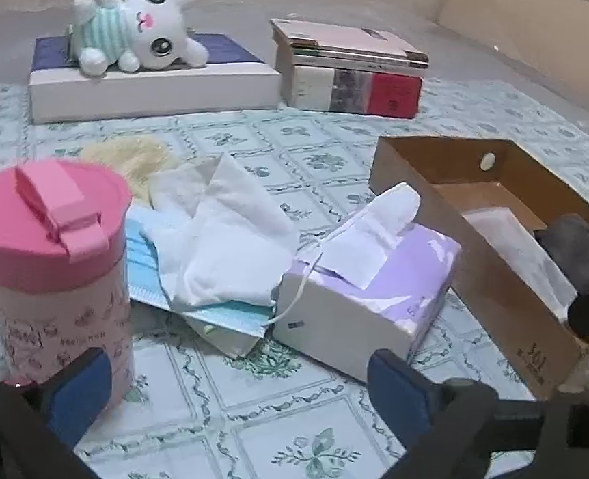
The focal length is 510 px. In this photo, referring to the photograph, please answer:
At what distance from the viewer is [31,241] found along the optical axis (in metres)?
0.206

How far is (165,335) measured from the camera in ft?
1.136

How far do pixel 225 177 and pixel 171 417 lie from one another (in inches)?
7.25

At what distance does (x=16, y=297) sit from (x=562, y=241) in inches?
18.02

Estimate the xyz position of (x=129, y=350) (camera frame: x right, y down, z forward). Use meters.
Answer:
(-0.099, 0.068, 0.292)

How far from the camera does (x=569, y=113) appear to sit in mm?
1139

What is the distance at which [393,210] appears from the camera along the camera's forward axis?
382 mm

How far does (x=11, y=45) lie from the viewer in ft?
2.791

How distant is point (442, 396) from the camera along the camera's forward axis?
0.104 m

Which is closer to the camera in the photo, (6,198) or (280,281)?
(6,198)

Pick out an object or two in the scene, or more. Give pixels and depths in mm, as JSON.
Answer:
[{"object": "brown cardboard box", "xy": [432, 163], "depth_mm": 589}, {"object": "yellow cloth", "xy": [132, 156], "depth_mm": 412}, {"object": "flat white box", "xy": [152, 85], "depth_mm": 629}, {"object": "white plush bunny", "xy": [135, 30], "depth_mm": 598}, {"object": "pink tumbler", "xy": [53, 272], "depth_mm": 214}, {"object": "purple tissue pack", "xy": [374, 290], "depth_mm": 318}]

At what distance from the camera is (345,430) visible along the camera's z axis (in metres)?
0.306

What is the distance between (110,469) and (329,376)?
0.515ft

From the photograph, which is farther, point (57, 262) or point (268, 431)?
point (268, 431)

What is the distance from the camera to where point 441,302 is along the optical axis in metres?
0.396

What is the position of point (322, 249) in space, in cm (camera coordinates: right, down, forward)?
(1.9, 0.7, 34.7)

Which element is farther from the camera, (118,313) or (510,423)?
(118,313)

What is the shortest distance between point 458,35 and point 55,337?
6.011ft
